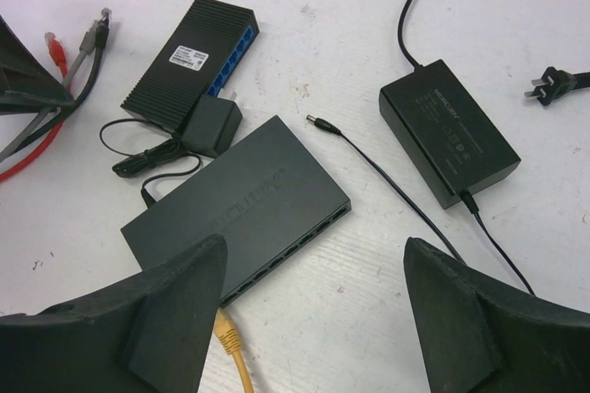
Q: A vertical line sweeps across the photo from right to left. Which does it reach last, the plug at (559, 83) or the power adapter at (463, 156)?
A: The power adapter.
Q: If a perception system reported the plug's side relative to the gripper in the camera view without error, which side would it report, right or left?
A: Right.
